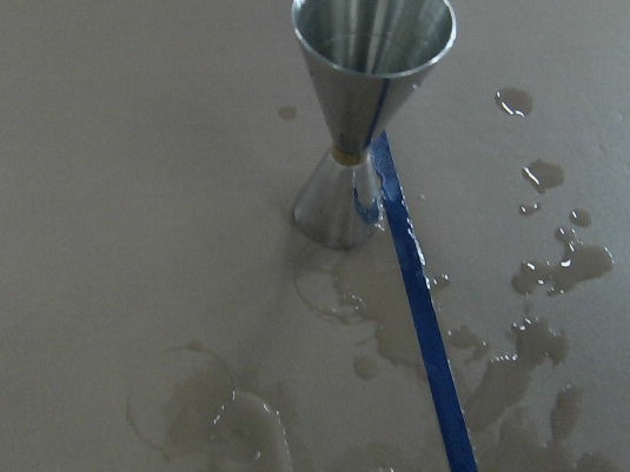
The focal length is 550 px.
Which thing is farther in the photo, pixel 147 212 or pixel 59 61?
pixel 59 61

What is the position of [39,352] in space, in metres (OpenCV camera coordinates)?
(-0.113, 0.048, 0.227)

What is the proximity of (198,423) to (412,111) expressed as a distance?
0.605 feet

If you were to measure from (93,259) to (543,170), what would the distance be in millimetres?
222

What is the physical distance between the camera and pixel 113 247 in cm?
24.7

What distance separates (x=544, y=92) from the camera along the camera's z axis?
0.299 meters

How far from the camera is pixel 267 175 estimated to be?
10.49 inches

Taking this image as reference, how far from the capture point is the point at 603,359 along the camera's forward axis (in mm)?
240

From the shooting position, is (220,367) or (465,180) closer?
(220,367)

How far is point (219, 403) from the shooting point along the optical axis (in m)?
0.224

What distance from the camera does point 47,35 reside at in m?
0.293

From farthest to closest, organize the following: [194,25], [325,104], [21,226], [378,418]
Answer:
1. [194,25]
2. [21,226]
3. [378,418]
4. [325,104]

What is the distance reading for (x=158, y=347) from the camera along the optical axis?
0.231 meters

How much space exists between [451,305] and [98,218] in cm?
16.5

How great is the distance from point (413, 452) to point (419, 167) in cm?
13.4

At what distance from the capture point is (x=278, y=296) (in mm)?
243

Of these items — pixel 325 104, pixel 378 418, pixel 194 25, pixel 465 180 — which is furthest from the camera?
pixel 194 25

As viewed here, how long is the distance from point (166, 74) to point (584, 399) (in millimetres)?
253

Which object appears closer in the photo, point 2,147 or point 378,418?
point 378,418

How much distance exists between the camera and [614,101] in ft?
0.981

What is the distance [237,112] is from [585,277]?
0.188 m

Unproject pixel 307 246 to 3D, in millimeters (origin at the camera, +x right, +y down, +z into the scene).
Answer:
(-3, 5, 253)

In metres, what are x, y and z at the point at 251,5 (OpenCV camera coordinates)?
(-0.036, -0.130, 0.311)
